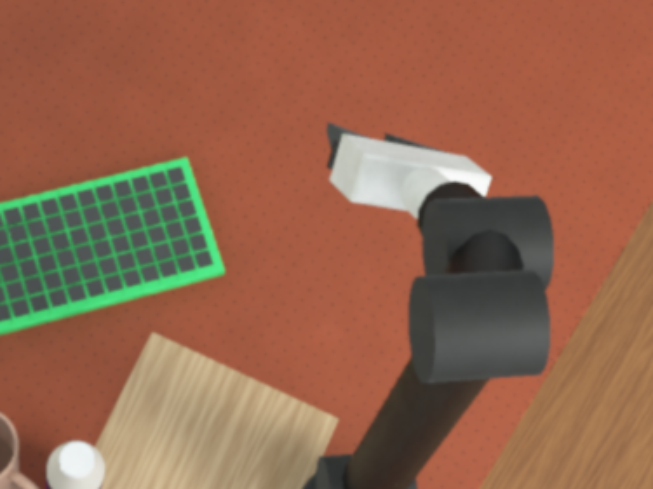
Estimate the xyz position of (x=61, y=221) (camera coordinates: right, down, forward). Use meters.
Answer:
(-0.267, -0.023, 1.680)

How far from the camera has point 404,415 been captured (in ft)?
4.109

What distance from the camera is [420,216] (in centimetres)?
127.3

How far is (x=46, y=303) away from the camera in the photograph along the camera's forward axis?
1649 mm

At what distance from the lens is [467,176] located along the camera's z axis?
1349 millimetres

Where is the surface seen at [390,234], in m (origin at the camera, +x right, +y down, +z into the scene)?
(0.068, -0.011, 1.754)

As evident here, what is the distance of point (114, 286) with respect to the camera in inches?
65.62

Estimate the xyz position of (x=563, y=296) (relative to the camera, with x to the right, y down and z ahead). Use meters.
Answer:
(0.254, 0.056, 1.764)

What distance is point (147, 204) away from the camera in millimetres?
1701

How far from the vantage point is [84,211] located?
1.687 m

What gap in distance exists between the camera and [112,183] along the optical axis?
5.594ft

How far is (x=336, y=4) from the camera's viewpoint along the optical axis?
183.2 cm
